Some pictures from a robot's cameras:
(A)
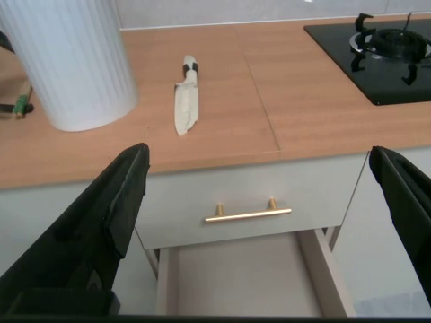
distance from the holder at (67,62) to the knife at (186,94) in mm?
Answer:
159
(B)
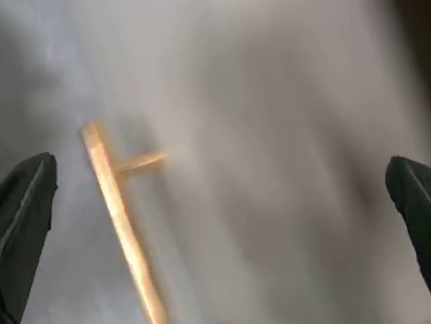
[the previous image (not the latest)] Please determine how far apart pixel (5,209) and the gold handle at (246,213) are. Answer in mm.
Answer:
314
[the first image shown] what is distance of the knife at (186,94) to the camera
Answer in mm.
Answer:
448
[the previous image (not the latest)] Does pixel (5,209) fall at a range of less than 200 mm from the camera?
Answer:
no
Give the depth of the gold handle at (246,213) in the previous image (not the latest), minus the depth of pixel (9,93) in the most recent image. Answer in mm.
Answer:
-191
